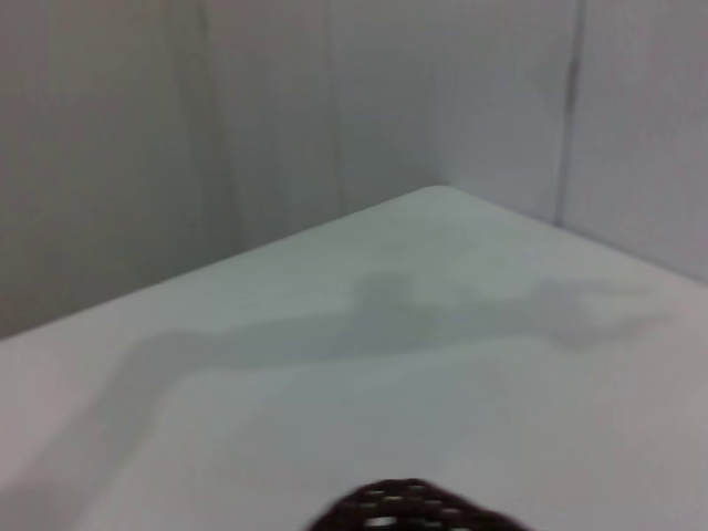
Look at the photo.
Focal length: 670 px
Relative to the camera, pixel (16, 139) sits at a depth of 0.81 meters.
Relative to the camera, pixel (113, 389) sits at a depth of 0.46 meters.
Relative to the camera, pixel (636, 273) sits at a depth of 0.54 meters.
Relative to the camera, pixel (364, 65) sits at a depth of 0.72 meters.
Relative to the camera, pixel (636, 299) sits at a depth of 0.51 meters.
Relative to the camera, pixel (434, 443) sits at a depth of 0.40 meters.
